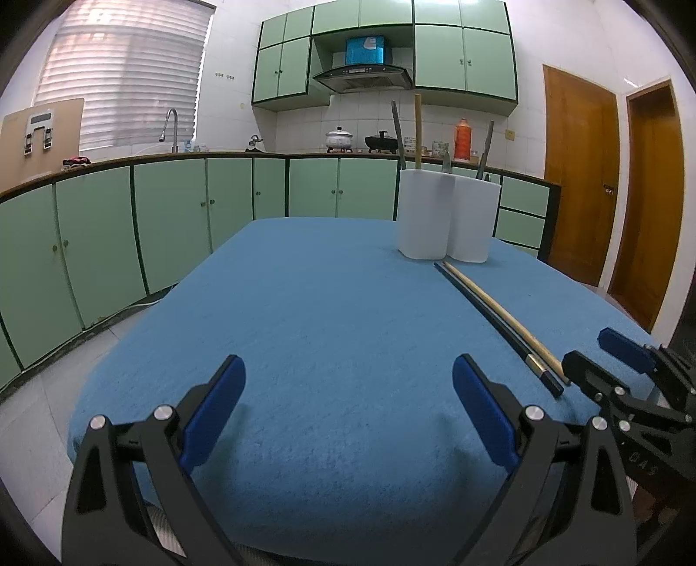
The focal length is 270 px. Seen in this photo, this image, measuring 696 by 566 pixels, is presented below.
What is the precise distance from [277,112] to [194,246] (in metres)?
2.04

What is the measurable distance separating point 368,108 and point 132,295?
2.46m

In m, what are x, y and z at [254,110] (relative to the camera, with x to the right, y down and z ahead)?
(-0.973, -1.788, 2.167)

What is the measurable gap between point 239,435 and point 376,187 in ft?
6.53

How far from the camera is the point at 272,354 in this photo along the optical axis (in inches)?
6.52

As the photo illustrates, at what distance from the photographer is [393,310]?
0.745 feet

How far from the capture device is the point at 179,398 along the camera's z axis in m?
0.12

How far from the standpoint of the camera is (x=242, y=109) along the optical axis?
2.02 meters

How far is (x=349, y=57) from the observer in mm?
1737

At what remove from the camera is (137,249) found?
40.76 inches

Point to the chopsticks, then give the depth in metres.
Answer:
(506, 331), 0.190 metres

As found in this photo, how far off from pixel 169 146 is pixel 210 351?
2048mm

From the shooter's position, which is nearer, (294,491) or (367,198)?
(294,491)

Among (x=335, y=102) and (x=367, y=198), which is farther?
(x=335, y=102)

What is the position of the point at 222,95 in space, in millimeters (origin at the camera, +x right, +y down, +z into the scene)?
(-1141, -1713, 1735)

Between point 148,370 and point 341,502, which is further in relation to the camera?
point 148,370

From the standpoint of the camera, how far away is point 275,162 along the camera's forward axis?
195.0 cm

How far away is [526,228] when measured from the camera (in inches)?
62.38
